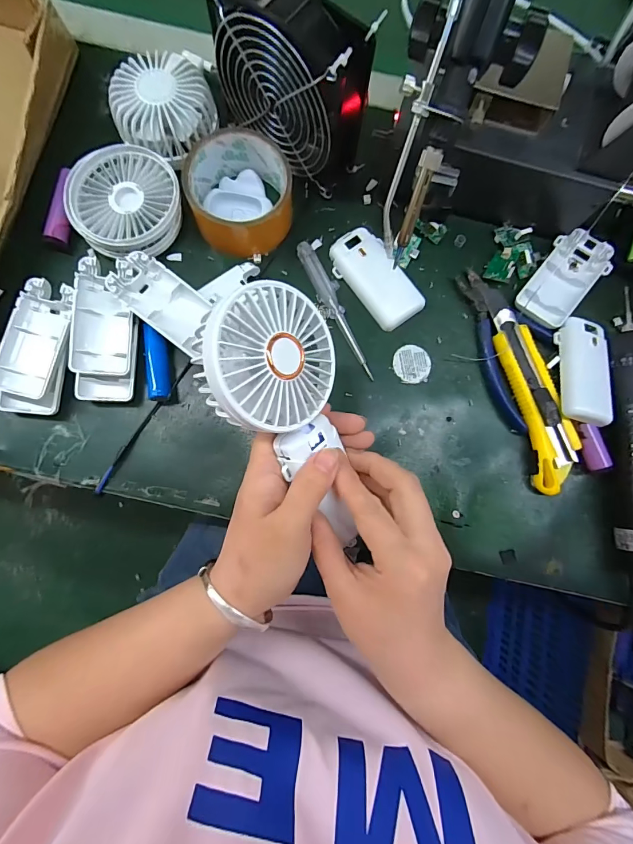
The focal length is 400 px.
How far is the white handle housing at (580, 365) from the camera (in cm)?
33.7
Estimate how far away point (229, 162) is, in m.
0.324
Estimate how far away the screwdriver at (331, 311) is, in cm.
35.1
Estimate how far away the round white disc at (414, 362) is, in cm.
35.1
